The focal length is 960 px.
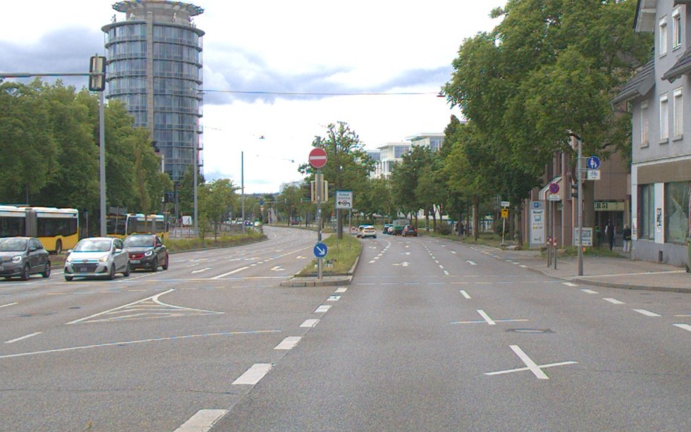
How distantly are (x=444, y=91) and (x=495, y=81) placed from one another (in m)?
3.66

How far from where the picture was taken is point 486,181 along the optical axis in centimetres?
7077

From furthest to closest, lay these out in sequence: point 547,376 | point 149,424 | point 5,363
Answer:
1. point 5,363
2. point 547,376
3. point 149,424

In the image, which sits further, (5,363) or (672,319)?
(672,319)

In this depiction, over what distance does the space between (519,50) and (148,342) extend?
115 feet

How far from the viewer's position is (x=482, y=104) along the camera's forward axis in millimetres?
47430

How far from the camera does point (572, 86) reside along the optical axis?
1676 inches

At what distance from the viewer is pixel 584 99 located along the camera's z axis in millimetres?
42297

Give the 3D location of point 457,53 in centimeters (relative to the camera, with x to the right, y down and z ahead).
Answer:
(572, -792, 4878)

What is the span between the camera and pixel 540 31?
45309 mm

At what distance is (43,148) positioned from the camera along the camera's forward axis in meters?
79.3

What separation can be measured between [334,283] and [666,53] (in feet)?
51.0

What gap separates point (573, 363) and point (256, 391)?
3.84 meters

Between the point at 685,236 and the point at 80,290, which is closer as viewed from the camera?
the point at 80,290

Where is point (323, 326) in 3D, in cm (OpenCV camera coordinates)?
(-36, 173, 1580)

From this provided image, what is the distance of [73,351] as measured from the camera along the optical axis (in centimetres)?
1327

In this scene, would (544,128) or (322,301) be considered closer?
(322,301)

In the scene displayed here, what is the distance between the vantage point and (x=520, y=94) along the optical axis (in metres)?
45.2

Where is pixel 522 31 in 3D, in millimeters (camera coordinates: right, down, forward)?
(8526, -8496, 45598)

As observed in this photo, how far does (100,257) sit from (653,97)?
2134 cm

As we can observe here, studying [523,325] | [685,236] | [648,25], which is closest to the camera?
[523,325]

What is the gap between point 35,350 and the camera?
13415mm

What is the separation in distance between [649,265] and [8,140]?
53583 millimetres
